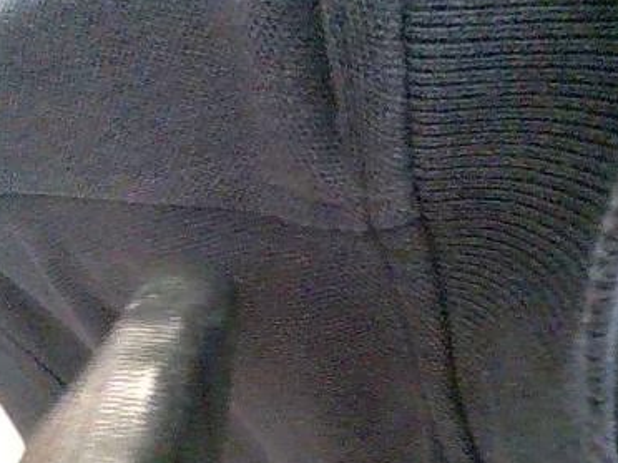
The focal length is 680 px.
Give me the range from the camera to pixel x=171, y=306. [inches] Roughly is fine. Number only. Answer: 3
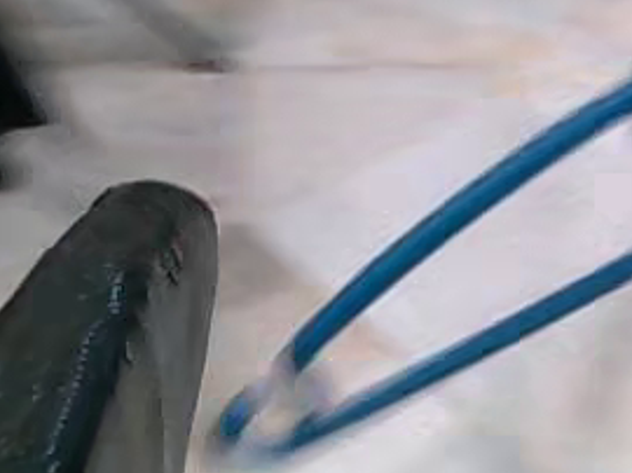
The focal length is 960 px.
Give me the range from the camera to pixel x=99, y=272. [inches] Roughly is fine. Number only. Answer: 3
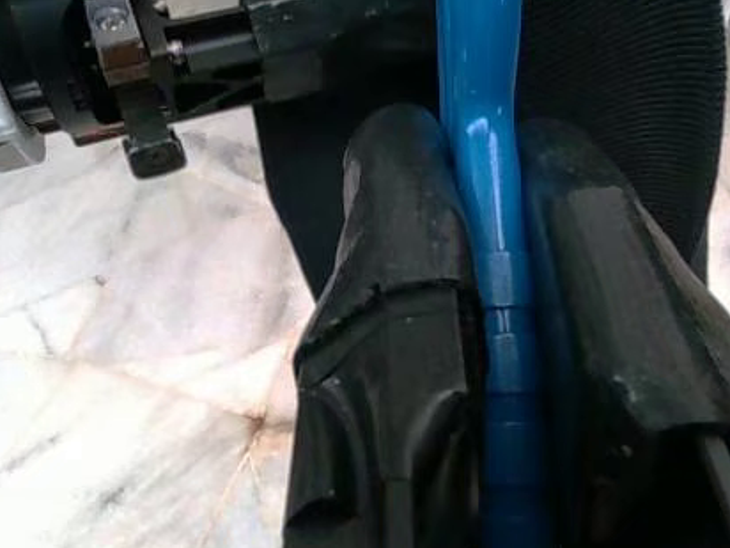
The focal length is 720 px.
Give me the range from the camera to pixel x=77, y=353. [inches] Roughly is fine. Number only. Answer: 47
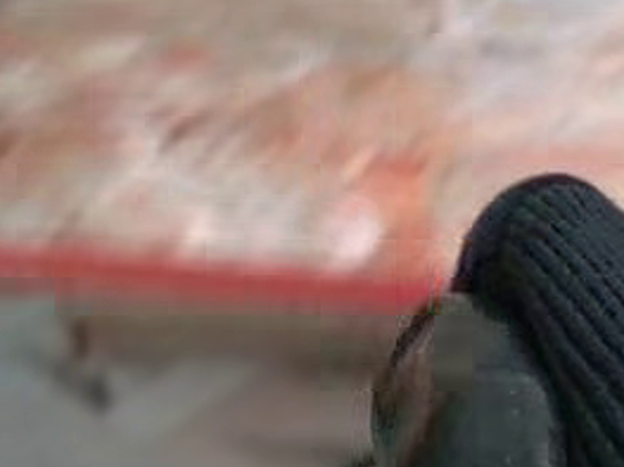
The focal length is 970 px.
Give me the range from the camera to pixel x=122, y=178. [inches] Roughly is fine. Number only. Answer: 16
